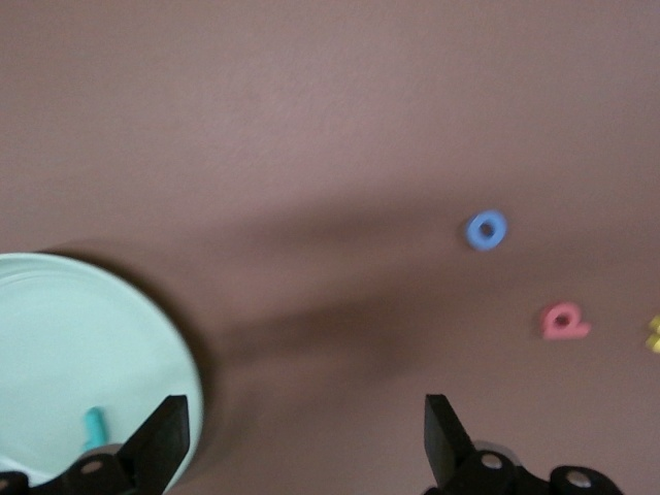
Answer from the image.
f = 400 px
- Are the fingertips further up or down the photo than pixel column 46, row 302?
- Down.
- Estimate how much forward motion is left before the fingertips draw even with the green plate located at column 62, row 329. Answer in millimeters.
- 101 mm.
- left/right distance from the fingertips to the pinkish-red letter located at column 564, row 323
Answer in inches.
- 7 in right.
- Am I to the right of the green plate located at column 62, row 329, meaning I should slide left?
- Yes.
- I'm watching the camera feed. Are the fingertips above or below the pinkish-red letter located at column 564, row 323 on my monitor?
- Below.
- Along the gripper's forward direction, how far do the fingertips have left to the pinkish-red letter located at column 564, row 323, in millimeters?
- 119 mm.
